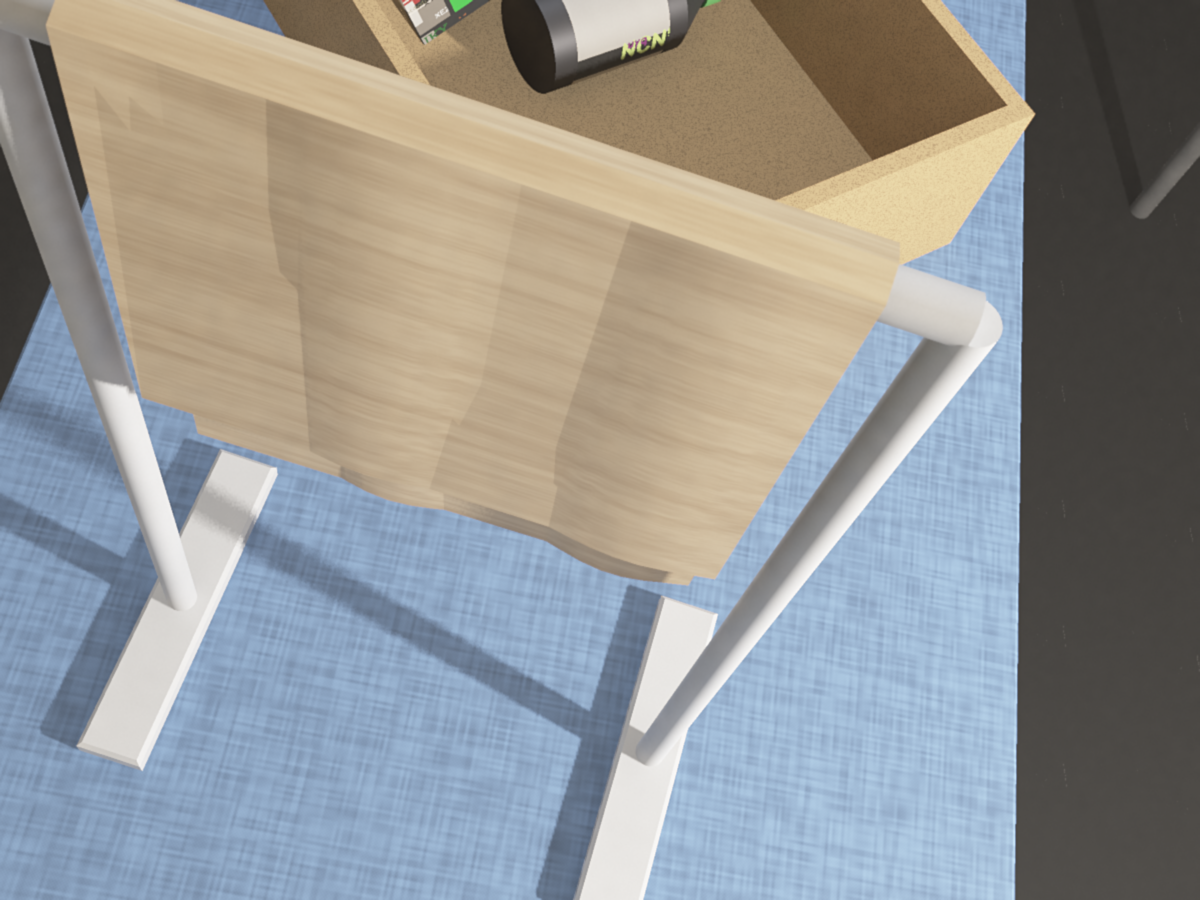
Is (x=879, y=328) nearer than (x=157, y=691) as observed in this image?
No

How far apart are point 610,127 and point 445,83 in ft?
0.340

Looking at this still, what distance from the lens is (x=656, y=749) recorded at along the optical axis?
624mm

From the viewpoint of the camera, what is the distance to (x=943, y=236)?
2.695 feet

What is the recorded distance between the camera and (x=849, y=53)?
0.831m

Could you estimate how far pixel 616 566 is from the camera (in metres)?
0.505

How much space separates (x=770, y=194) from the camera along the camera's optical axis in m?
0.829

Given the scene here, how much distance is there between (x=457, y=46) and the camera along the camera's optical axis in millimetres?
843

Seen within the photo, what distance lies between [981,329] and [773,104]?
0.587m

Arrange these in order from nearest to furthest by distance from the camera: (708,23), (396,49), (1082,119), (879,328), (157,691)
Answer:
(157,691) < (396,49) < (879,328) < (708,23) < (1082,119)

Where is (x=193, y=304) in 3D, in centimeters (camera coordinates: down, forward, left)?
(-4.0, 38.0, 11.3)

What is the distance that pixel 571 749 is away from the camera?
2.169 ft

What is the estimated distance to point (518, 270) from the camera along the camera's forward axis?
0.325 meters

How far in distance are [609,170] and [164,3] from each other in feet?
0.347

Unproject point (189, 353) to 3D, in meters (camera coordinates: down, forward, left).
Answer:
(-0.029, 0.404, 0.122)

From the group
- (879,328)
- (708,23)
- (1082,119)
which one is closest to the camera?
(879,328)

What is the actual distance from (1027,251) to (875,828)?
1.339 metres

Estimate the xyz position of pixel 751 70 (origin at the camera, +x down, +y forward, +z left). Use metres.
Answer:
(-0.242, 0.872, -0.097)

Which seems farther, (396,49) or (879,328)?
(879,328)

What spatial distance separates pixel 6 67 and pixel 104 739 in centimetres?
38.0

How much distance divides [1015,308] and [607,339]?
54.7cm

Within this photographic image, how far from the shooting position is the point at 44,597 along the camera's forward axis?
0.654 metres

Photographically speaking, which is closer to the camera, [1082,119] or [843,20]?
[843,20]
